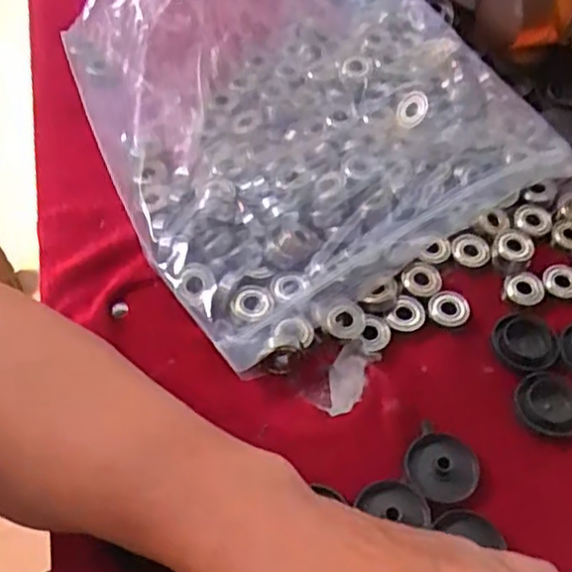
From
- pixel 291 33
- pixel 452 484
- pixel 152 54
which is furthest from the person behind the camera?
pixel 291 33

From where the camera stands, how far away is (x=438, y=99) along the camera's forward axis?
16.11 inches

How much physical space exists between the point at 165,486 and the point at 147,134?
0.237 m

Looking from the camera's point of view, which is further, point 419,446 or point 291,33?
point 291,33

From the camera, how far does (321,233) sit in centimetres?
35.9

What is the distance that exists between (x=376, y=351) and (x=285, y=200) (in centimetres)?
9.2

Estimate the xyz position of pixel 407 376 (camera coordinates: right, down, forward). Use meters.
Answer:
(0.060, 0.045, 0.336)

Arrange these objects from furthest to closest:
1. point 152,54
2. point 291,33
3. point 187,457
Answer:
point 291,33
point 152,54
point 187,457

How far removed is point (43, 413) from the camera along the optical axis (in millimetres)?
265

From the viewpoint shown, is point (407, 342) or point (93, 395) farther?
point (407, 342)

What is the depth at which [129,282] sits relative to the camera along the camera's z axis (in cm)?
36.0

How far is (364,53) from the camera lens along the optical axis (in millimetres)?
449

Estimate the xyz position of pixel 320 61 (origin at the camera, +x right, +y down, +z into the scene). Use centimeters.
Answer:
(2.2, -13.9, 45.0)

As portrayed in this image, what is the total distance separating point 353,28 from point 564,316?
23.3 cm

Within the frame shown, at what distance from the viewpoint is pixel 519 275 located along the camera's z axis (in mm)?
368

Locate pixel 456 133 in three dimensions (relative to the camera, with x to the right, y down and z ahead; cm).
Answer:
(9.4, -8.3, 39.0)

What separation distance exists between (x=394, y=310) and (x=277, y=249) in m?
0.067

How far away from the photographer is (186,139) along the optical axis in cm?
42.6

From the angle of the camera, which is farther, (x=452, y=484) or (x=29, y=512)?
(x=452, y=484)

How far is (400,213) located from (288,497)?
175 millimetres

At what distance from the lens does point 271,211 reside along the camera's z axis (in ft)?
1.196

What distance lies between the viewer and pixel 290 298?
13.46 inches

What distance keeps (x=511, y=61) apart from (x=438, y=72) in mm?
69
